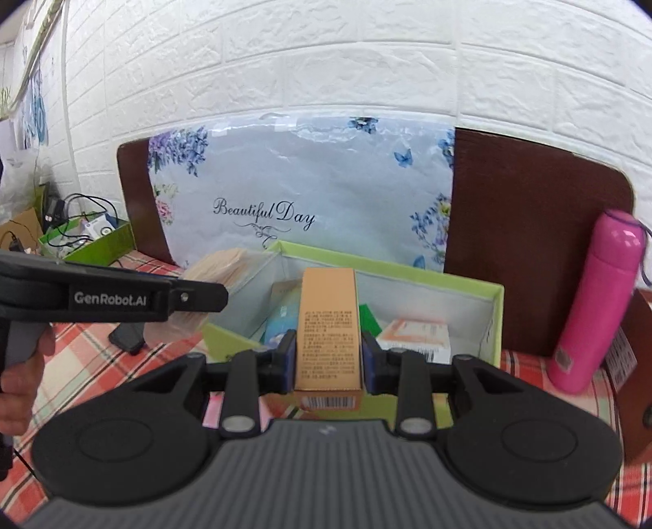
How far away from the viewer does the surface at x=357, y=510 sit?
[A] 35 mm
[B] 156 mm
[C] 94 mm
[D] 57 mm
A
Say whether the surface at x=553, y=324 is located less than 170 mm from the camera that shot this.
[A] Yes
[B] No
B
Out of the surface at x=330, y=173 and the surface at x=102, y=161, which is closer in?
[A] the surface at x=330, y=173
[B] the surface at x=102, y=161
A
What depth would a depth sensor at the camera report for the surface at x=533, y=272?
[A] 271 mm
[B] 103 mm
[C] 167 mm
A
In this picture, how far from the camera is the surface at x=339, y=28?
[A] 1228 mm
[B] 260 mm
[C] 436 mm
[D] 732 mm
B
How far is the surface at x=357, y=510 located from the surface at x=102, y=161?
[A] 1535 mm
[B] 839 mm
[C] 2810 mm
B
